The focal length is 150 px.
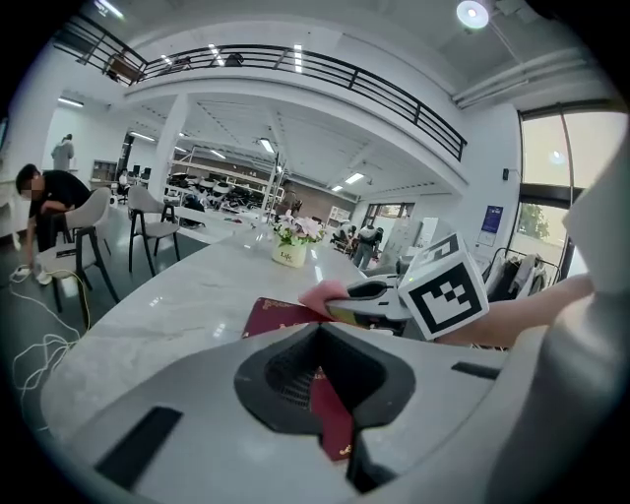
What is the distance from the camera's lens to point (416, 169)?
8.647 feet

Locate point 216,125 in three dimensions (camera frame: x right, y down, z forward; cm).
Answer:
(-275.3, -345.5, 292.7)

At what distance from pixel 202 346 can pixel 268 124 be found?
4.077 metres

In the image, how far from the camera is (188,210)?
2209mm

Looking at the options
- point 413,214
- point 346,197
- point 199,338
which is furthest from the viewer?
point 346,197

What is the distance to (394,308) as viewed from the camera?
0.141 m

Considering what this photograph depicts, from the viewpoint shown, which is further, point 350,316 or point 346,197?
point 346,197

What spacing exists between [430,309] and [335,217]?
15.683 ft

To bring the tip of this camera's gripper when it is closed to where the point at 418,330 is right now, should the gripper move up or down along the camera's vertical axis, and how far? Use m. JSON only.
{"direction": "down", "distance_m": 0.024}

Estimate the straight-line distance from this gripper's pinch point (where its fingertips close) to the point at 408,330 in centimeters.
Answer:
8.7

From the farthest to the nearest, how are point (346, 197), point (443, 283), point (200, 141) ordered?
1. point (346, 197)
2. point (200, 141)
3. point (443, 283)

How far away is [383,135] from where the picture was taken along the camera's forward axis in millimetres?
1798

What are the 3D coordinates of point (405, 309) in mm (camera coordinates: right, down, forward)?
(90, 60, 131)

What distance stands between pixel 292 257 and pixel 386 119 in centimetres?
257.0

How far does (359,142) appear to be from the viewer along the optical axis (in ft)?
8.449

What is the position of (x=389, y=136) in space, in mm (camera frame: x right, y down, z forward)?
(1121, -1737, 1806)

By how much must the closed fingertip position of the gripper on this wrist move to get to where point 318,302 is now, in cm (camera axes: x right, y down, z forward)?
(-0.4, 3.0, 11.9)

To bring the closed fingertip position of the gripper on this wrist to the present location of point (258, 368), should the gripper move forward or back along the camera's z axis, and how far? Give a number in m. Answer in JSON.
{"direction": "back", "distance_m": 0.062}

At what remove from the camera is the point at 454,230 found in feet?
7.397

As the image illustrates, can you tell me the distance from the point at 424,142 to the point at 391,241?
232.5 centimetres

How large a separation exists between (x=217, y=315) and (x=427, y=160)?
314.3 centimetres

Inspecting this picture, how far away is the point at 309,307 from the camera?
9.72 inches

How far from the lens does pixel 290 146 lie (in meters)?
3.687

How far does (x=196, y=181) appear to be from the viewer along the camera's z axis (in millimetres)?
1928

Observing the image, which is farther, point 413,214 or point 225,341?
point 413,214

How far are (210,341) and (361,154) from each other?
3.683 m

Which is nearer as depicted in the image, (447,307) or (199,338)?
(447,307)
